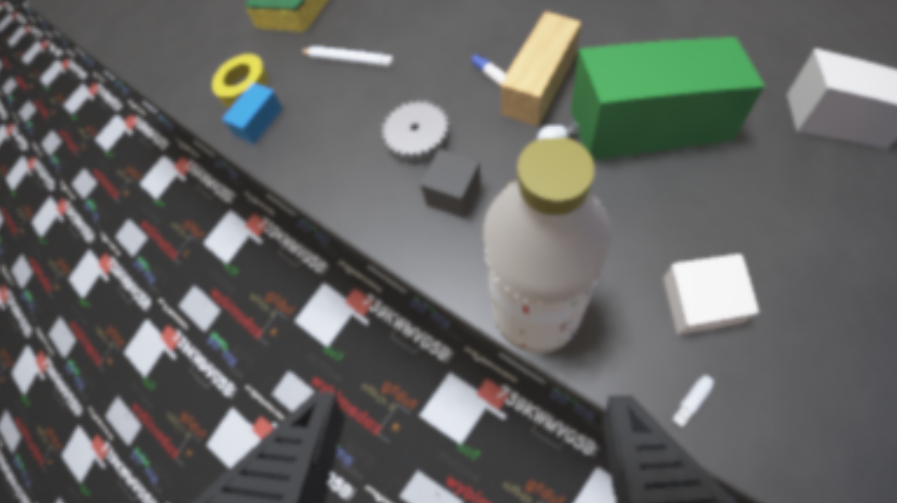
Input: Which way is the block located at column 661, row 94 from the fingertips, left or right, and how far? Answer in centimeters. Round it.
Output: Right 12 cm
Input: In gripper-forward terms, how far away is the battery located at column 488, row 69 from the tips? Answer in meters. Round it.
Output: Approximately 0.39 m
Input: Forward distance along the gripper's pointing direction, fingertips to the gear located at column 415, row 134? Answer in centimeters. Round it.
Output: Approximately 32 cm
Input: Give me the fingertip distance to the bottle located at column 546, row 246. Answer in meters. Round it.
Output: Approximately 0.12 m
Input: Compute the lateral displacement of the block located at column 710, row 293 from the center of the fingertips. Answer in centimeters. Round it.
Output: Right 15 cm
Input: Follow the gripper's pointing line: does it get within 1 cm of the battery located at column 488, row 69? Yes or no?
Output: No
